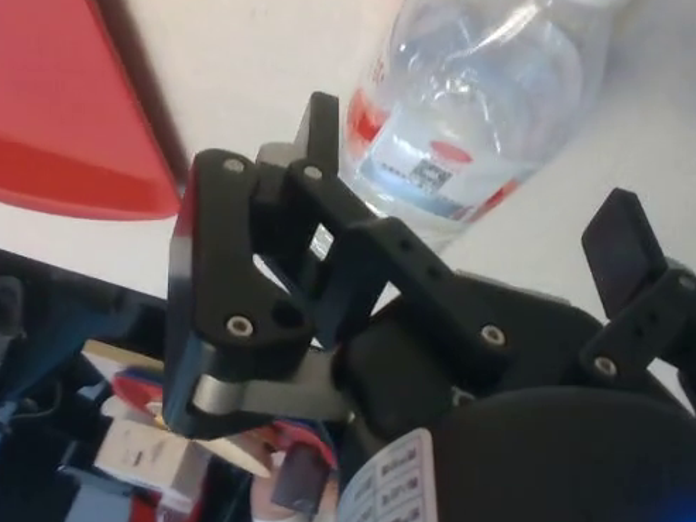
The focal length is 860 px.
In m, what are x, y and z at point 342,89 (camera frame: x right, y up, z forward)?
(-0.002, 0.071, 0.359)

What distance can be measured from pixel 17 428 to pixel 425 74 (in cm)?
377.7

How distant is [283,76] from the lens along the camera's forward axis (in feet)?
1.198

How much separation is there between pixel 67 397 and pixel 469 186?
354.0 centimetres

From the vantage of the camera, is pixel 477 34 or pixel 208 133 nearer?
pixel 477 34

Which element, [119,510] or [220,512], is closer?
[220,512]

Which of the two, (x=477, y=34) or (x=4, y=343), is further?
(x=4, y=343)

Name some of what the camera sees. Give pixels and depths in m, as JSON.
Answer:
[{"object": "bottle", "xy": [493, 79], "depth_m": 0.238}]

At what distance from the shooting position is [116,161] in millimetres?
495

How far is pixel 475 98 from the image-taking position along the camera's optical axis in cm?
24.3

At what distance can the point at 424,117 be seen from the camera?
0.838 feet

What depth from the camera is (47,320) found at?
211.0 centimetres

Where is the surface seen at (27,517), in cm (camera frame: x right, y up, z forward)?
(-167.5, -134.2, 454.9)

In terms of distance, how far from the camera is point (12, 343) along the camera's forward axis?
6.823 ft

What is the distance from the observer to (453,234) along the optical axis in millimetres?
318

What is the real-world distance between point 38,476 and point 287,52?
469.5cm

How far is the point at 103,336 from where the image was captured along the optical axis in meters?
2.132

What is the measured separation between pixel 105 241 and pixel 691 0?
19.06 inches
